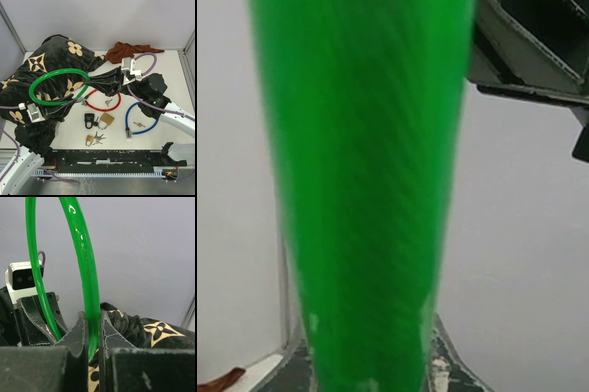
### Now find how far the point at 488,215 is from the point at 273,388. Report lengths in cm. Return JSON.
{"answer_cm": 82.6}

### The point at 273,286 is it farther from camera than the point at 273,388? Return JSON.
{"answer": true}

### Hey, which is nearer the camera, the point at 488,215 or the point at 307,370? Return JSON.
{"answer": "point at 307,370"}

### How far does the point at 307,370 sit from the point at 213,196 in cm? Return JSON.
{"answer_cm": 87.5}

### Where along the depth axis is the point at 492,214, counting from the camera in cm? Return JSON.
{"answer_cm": 90.0}

### I'd like the distance from the camera to the point at 213,196. Report lengths in cm. Return JSON.
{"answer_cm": 93.6}

### The point at 273,286 and the point at 572,378: distance in cm? Return JSON.
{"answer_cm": 52.0}

### Looking at this photo, what's the depth of the point at 572,378 in cm? Return JSON.
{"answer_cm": 87.4}

